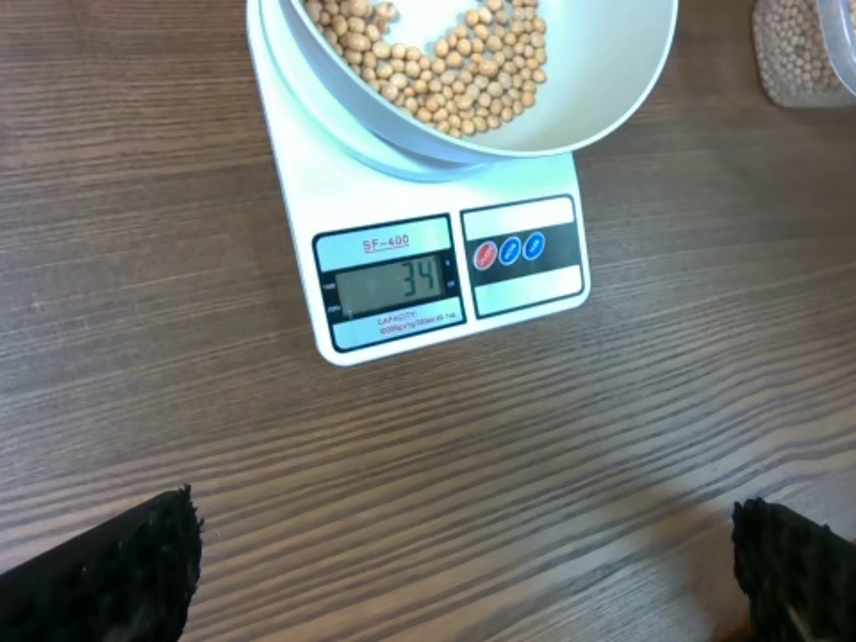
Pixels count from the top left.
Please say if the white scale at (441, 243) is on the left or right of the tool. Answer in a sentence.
Aligning the TCP with the white scale requires a shift to the left.
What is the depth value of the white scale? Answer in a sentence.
The depth of the white scale is 0.282m.
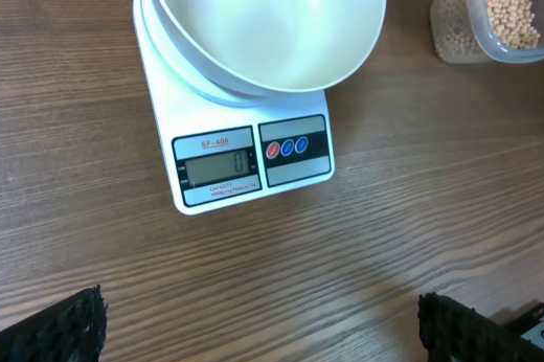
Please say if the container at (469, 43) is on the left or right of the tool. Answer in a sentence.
Aligning the TCP with the container at (469, 43) requires a shift to the right.
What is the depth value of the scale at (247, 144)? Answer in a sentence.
The depth of the scale is 0.284m.
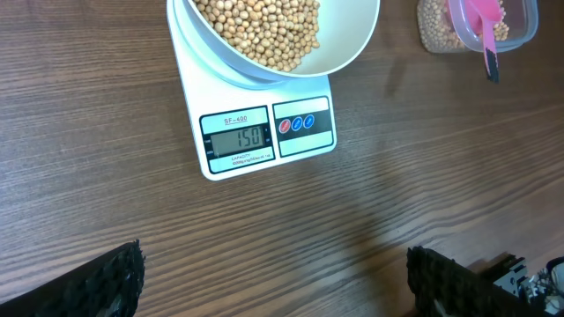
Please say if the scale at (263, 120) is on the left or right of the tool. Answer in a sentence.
Aligning the TCP with the scale requires a shift to the left.
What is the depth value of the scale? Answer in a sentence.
The depth of the scale is 0.282m.
